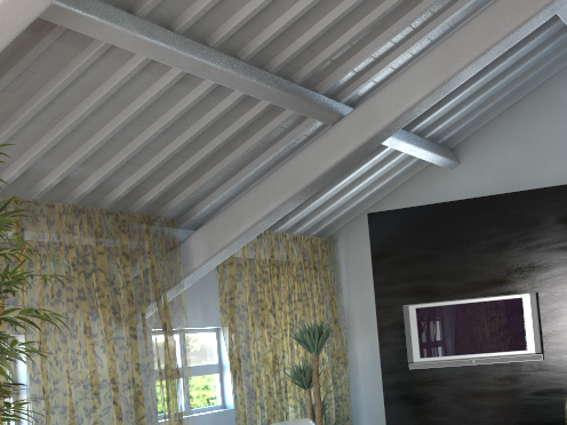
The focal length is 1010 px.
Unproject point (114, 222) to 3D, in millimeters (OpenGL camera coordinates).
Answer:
(-2013, -122, -12218)

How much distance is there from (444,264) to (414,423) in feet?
5.27

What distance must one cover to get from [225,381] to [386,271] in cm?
250

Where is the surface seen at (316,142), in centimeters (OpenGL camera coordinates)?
(29, 61, -888)

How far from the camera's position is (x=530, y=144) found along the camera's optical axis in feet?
37.1

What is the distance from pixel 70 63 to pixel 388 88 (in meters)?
3.01

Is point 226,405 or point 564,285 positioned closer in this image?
point 564,285

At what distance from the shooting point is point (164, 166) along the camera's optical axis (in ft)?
28.1

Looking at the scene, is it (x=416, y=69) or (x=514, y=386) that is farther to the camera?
(x=514, y=386)

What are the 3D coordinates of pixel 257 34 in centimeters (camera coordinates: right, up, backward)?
(-18, 128, -745)

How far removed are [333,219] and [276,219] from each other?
265 centimetres

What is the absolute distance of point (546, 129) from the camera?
36.9 feet

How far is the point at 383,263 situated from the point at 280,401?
7.01 metres

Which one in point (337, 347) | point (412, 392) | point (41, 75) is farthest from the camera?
point (337, 347)

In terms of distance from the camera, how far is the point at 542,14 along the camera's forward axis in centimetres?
814

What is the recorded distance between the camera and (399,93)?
855 centimetres

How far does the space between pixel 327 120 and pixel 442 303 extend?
91.7 inches

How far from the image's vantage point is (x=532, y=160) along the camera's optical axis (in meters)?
11.3

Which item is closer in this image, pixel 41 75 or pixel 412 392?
pixel 41 75

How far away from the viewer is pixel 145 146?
26.6ft

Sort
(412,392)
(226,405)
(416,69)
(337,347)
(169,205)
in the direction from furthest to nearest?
(337,347), (226,405), (412,392), (169,205), (416,69)

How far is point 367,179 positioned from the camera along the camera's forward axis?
11198 mm

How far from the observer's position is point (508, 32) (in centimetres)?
816
